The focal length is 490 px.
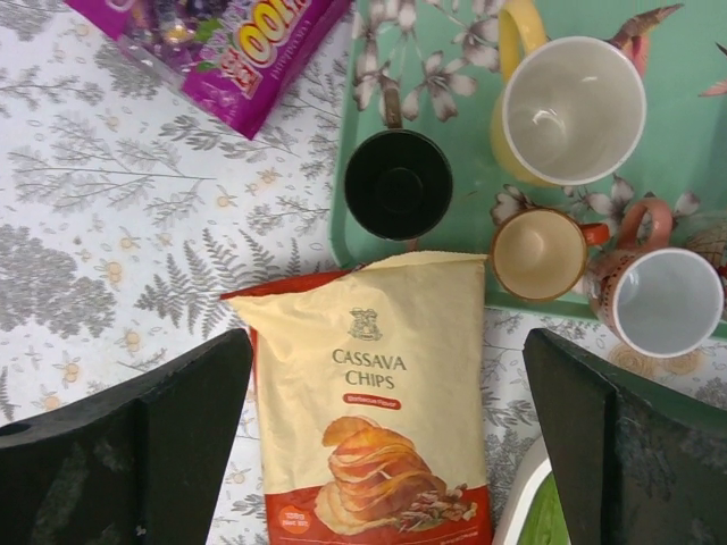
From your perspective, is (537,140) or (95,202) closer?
(537,140)

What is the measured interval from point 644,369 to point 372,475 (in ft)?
0.776

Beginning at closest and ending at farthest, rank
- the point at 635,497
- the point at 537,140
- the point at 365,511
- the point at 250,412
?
the point at 635,497 < the point at 537,140 < the point at 365,511 < the point at 250,412

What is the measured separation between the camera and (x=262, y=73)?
32.2cm

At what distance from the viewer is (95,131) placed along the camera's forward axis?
40.1 cm

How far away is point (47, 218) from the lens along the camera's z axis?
41.3 centimetres

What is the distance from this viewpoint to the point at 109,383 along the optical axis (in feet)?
1.397

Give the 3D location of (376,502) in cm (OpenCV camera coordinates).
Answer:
(1.1, 18.4, 38.9)

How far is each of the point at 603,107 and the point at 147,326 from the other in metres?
0.380

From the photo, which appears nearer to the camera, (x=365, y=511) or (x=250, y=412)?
(x=365, y=511)

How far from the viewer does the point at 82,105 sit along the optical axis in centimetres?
40.0

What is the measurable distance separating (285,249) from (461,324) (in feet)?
0.499

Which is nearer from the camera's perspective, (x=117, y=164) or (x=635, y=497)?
(x=635, y=497)

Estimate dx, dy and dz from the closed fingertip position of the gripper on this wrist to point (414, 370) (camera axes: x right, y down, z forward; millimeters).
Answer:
(30, 52, 211)

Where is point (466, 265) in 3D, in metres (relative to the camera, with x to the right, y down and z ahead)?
(0.075, -0.005, 0.354)

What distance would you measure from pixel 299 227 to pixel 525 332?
20.1cm

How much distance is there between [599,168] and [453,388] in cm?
18.2

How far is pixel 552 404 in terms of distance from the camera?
0.404 feet

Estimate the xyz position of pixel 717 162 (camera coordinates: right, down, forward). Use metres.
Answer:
(0.271, -0.084, 0.359)

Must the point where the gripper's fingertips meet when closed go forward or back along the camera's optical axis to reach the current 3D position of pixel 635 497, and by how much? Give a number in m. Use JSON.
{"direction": "back", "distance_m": 0.068}

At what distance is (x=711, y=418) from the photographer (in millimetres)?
77

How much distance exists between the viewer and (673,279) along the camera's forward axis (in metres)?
0.312

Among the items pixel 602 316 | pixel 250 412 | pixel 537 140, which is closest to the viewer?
pixel 602 316

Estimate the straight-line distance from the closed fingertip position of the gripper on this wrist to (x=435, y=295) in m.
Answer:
0.211

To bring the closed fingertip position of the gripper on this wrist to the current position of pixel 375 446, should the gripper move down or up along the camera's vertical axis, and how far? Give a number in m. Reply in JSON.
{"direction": "down", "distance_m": 0.118}

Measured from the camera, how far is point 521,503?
324 millimetres

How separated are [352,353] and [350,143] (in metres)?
0.162
